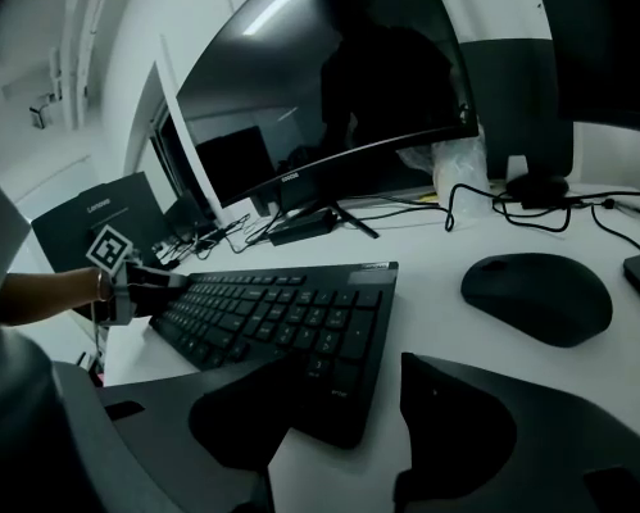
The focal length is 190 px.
shallower of pixel column 376, row 330 and pixel column 228, row 217: pixel column 376, row 330
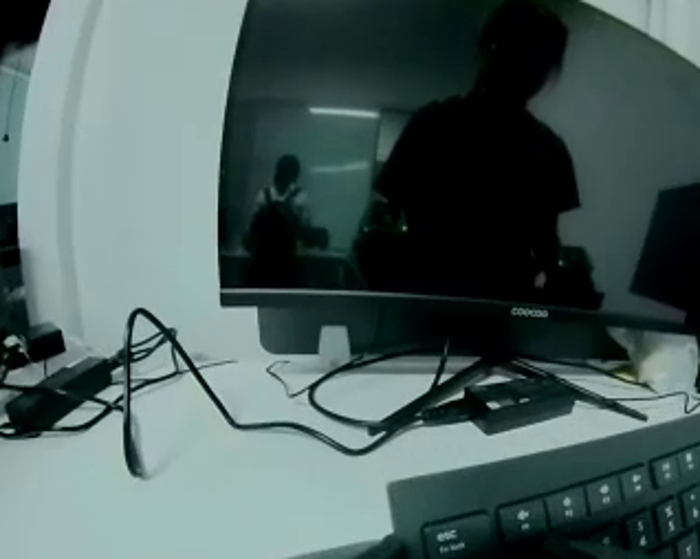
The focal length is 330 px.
shallower of pixel column 199, row 174 and pixel column 419, row 111: pixel column 419, row 111
